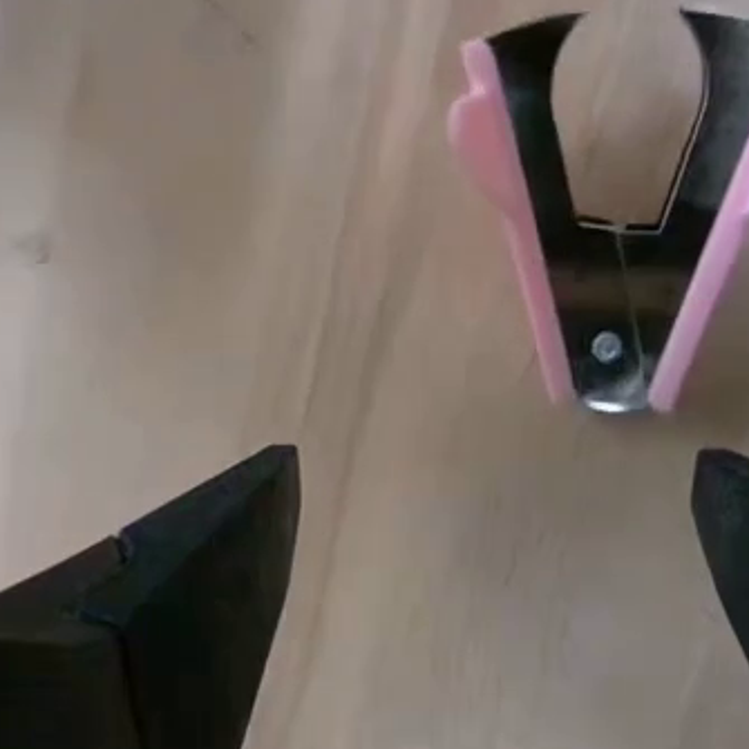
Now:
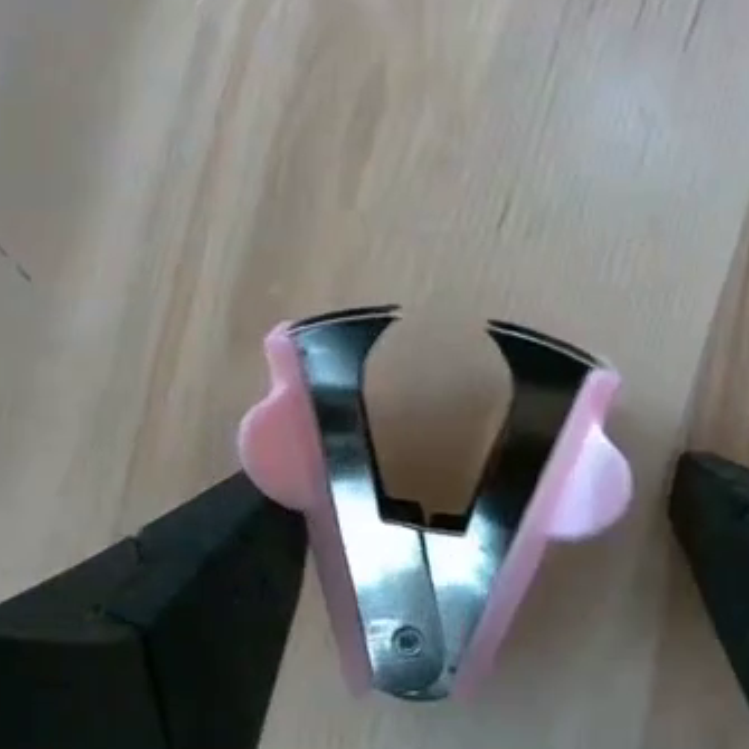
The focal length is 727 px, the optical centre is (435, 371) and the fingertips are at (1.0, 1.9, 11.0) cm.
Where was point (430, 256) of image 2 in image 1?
out of view
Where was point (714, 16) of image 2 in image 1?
out of view
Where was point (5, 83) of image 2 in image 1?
out of view
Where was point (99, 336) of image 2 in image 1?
[319, 80]
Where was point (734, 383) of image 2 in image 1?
out of view
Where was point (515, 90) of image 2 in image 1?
out of view
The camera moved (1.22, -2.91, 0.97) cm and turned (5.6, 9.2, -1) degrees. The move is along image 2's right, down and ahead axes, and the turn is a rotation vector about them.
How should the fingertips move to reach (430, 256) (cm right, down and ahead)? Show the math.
Same point in image 1: out of view, so can't triangulate
Estimated depth ≈ 10.0 cm
Right of the camera = (x - centre x) · depth / focal length = (430 - 435) · 10.0 / 727 = -0.1 cm
Down from the camera = (y - centre y) · depth / focal length = (256 - 371) · 10.0 / 727 = -1.6 cm
From the fingertips = (right, down, depth) - fingertips = (-0.1, -1.6, 10.0) - (1.0, 1.9, 11.0) = (-1.1, -3.5, -1.0) cm
Would closing now pinch that exact spot? no
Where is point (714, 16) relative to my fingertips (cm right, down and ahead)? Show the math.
Same point in image 1: out of view, so can't triangulate
Estimated depth ≈ 9.8 cm
Right of the camera = (x - centre x) · depth / focal length = (714 - 435) · 9.8 / 727 = 3.8 cm
Down from the camera = (y - centre y) · depth / focal length = (16 - 371) · 9.8 / 727 = -4.8 cm
From the fingertips = (right, down, depth) - fingertips = (3.8, -4.8, 9.8) - (1.0, 1.9, 11.0) = (2.8, -6.7, -1.2) cm
Would closing now pinch that exact spot? no
